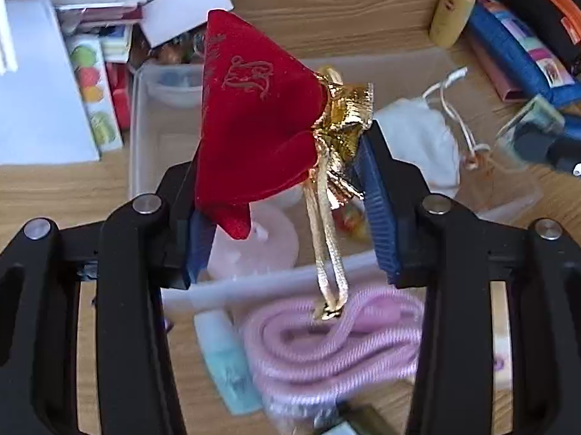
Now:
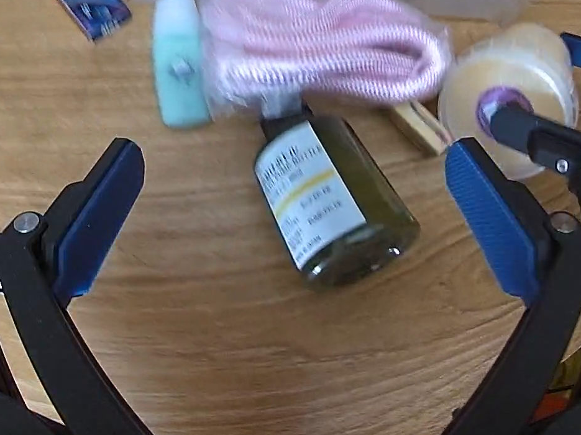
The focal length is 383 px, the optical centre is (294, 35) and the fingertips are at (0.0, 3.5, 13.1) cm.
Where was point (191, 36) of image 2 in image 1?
[235, 350]
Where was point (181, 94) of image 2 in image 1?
[240, 397]
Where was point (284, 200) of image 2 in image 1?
out of view
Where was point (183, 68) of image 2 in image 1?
[237, 379]
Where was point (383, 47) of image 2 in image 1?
[392, 347]
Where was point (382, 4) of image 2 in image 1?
[386, 294]
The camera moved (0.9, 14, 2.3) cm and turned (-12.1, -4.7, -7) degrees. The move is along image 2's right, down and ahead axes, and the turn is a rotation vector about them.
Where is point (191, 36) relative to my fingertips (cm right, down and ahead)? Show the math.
Match in image 1: (235, 350)
Lens distortion: too large to triangulate
Depth by eye ≈ 17.5 cm
Right of the camera = (x - centre x) * depth / focal length = (191 - 294) * 17.5 / 383 = -4.7 cm
Down from the camera = (y - centre y) * depth / focal length = (36 - 35) * 17.5 / 383 = 0.0 cm
From the fingertips = (right, down, depth) - fingertips = (-4.7, 0.0, 17.5) - (0.0, 3.5, 13.1) = (-4.7, -3.5, 4.4) cm
Is that point where the fingertips would close? no
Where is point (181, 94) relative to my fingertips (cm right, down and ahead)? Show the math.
Match in image 1: (240, 397)
Lens distortion: too large to triangulate
Depth by eye ≈ 15.9 cm
Right of the camera ≈ -4.9 cm
Down from the camera ≈ 2.5 cm
From the fingertips = (right, down, depth) - fingertips = (-4.9, 2.5, 15.9) - (0.0, 3.5, 13.1) = (-4.9, -1.0, 2.8) cm
Is that point where the fingertips would close? no
